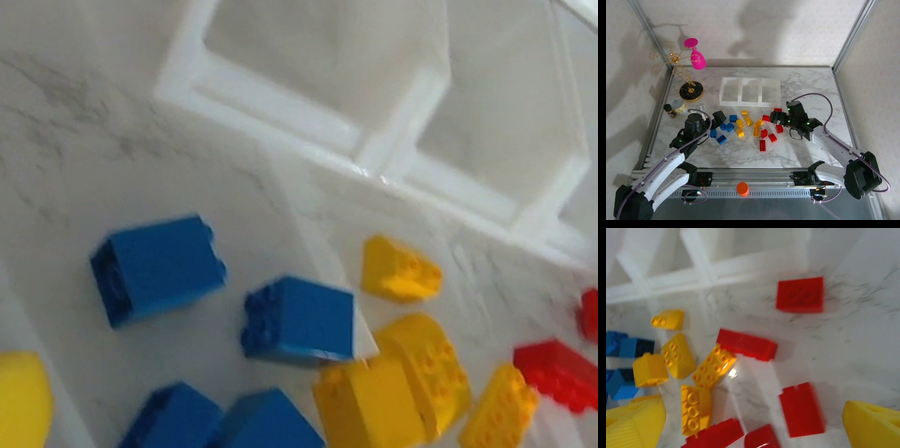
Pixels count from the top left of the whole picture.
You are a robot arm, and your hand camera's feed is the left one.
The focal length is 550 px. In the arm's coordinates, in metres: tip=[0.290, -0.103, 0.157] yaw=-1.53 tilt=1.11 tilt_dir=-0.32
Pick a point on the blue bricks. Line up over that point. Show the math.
Blue bricks: at (159, 268)
Where the gripper would land: (95, 438)
Gap right in the picture ≈ 0.003 m
Gap up in the picture ≈ 0.058 m
Picture right, in the arm's axes = (cos(yaw), sin(yaw)) = (cos(-1.53), sin(-1.53)) = (0.041, -0.999)
Picture up, in the arm's axes = (-sin(yaw), cos(yaw)) = (0.999, 0.041)
Move = gap right · picture right + gap up · picture up = 0.003 · (0.041, -0.999) + 0.058 · (0.999, 0.041) = (0.058, -0.001) m
Target = tip + move = (0.290, -0.103) + (0.058, -0.001) = (0.348, -0.104) m
Length of the move = √(0.058² + (-0.001)²) = 0.058 m
Lined up to begin with (within 0.02 m)? 0.058 ≥ 0.02, so no
